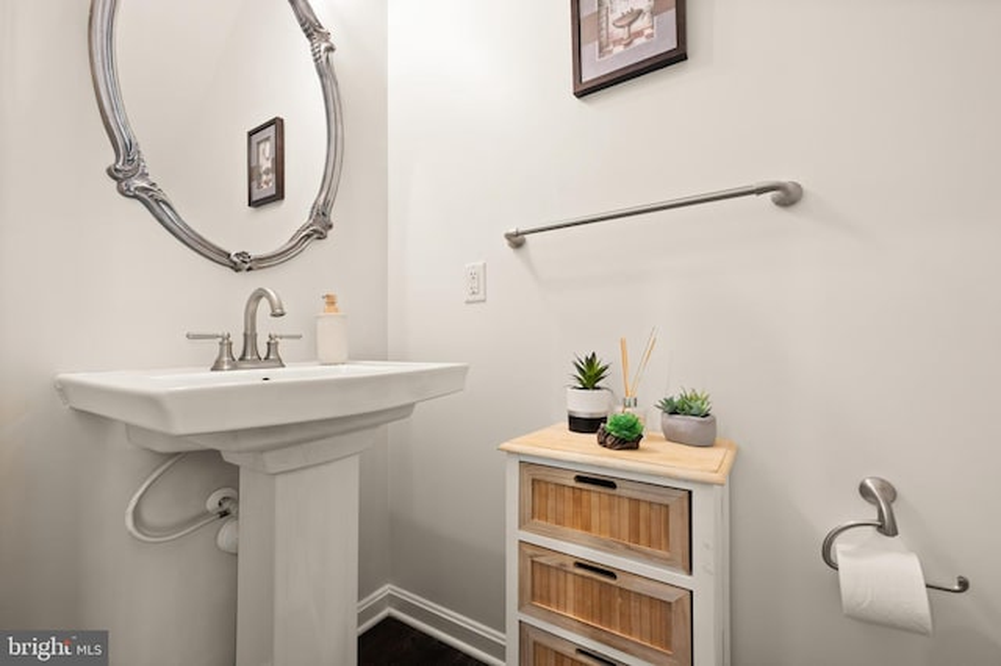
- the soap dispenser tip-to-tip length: 15 cm
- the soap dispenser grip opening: 6 cm
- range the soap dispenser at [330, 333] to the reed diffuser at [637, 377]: 65 cm
